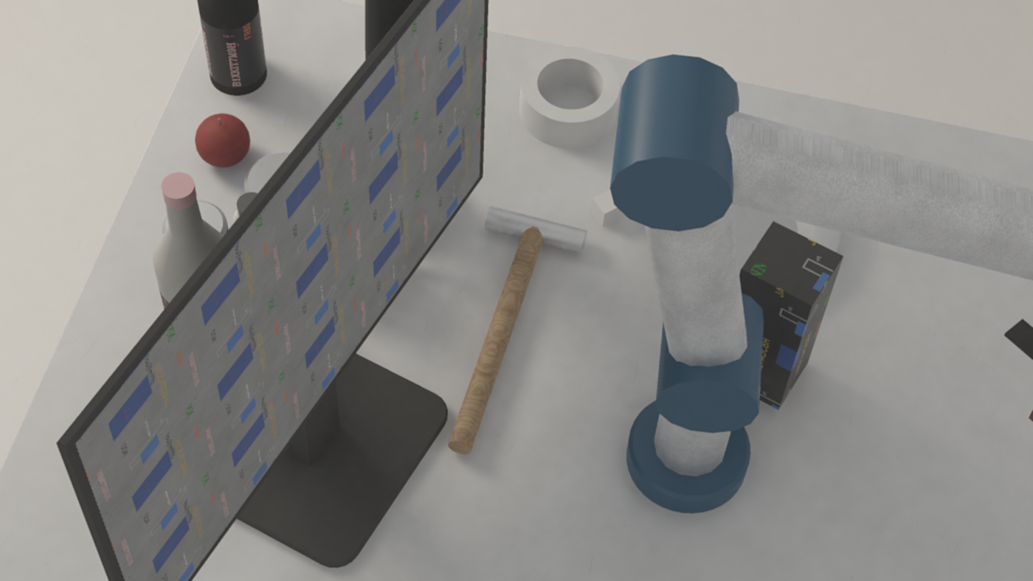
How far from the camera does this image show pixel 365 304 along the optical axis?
5.496ft

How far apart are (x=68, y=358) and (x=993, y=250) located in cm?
96.4

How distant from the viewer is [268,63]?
2076 mm

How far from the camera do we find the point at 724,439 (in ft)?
5.630

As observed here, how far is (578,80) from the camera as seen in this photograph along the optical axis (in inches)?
81.19

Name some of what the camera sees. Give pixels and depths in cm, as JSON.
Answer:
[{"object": "monitor", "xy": [294, 330], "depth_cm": 153.4}]

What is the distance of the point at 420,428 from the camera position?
1.800 meters

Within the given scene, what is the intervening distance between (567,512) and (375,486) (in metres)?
0.193

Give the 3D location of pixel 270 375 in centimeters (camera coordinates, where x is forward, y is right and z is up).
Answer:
(152.8, -21.3, -7.4)

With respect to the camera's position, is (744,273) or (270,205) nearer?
(270,205)

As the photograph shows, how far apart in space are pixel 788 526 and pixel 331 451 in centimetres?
46.6

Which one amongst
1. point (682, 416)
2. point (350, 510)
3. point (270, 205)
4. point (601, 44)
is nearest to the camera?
point (270, 205)

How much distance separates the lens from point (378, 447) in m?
1.787

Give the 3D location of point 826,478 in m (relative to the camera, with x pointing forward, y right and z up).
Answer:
(1.796, 0.316, -0.192)

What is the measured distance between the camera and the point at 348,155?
1468 mm

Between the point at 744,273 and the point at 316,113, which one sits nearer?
the point at 744,273

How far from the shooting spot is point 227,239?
4.361 feet

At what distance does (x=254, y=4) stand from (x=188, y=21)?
1.123 m
